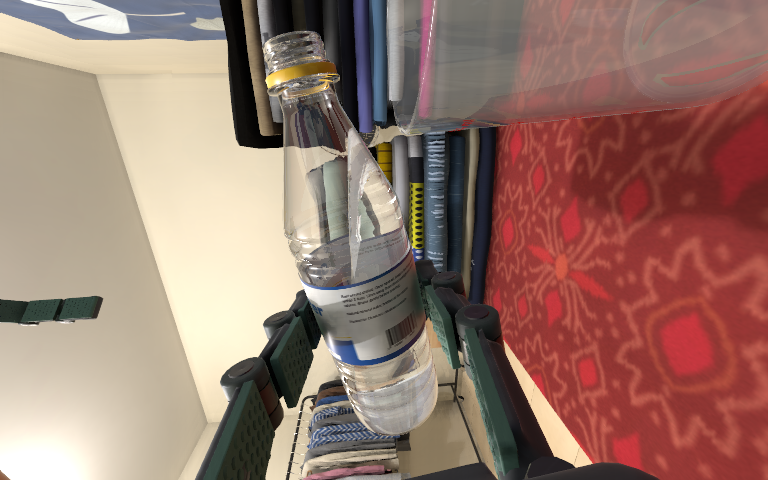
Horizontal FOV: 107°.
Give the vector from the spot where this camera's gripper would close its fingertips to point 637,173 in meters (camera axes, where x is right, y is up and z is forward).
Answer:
(0.162, 0.078, 0.008)

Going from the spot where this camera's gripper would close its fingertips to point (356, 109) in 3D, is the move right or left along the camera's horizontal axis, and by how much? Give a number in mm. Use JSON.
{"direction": "left", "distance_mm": 21}

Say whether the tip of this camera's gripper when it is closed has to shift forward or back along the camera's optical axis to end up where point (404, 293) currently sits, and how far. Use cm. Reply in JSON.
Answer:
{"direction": "back", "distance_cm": 2.2}

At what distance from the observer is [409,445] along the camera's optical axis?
7.662ft

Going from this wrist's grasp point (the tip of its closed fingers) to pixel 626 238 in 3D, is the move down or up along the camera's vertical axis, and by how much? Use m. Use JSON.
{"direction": "up", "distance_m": 0.039}

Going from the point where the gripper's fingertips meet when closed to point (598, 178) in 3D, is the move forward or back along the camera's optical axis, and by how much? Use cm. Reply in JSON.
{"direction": "forward", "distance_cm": 3.6}

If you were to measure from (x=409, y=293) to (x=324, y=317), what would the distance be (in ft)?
0.146

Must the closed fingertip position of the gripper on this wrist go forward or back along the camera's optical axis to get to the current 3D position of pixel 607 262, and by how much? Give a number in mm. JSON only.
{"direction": "forward", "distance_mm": 33}

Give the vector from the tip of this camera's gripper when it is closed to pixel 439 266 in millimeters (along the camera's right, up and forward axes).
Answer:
(81, 3, 208)

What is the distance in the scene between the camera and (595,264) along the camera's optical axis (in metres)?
0.209

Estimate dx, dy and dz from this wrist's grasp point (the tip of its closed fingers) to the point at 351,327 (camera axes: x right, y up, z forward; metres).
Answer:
(-0.007, -0.005, -0.026)

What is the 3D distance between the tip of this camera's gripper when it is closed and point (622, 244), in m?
0.168

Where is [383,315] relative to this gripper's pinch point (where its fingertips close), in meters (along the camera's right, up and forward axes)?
(0.009, 0.001, -0.027)

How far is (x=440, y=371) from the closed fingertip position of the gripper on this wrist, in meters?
2.982

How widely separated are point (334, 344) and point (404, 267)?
2.19 inches

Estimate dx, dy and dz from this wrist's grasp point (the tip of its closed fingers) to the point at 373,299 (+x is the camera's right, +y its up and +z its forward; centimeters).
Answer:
(0.4, 1.0, -3.2)

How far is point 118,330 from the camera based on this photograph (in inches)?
72.28

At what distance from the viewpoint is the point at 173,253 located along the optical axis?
218.8cm

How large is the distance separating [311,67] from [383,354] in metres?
0.133

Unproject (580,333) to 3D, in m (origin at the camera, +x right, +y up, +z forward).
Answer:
(0.155, -0.074, 0.227)
